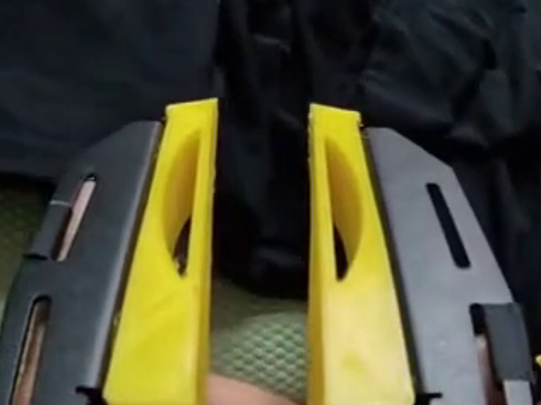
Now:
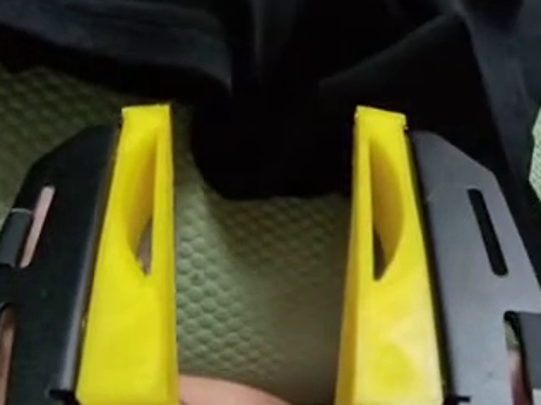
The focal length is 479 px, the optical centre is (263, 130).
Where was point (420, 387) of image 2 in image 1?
moved
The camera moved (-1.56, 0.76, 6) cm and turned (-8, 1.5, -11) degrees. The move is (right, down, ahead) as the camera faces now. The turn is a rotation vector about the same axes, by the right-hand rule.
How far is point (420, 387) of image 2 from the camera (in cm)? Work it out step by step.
In image 1: it moved, so can't triangulate
Depth by eye ≈ 6.4 cm
